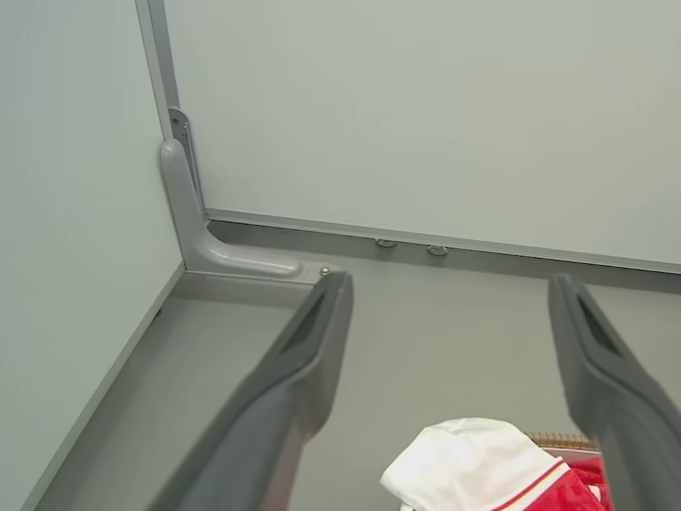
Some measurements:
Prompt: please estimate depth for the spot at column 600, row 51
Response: That's 57.4 centimeters.

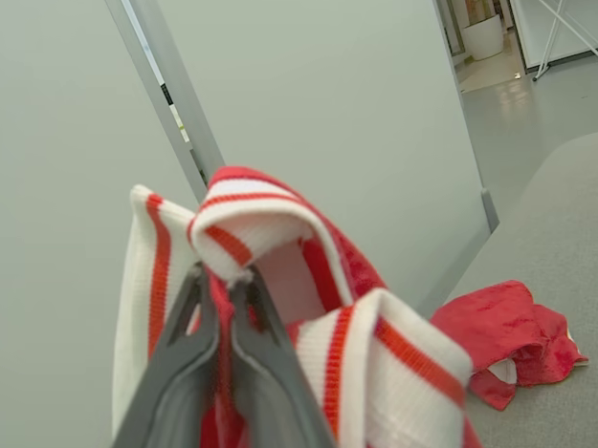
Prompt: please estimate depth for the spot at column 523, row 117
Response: That's 320.1 centimeters.

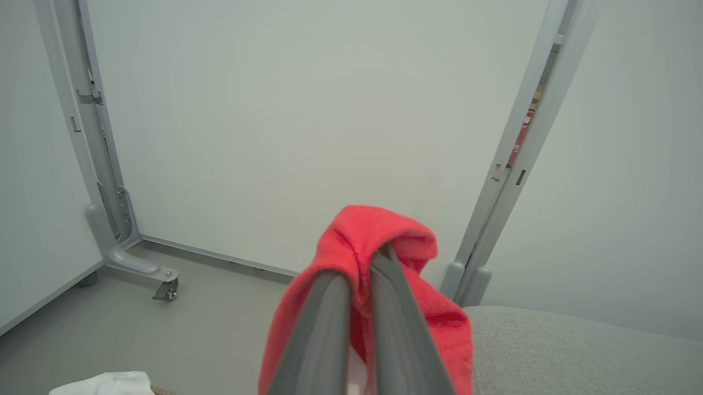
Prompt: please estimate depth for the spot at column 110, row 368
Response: That's 55.3 centimeters.

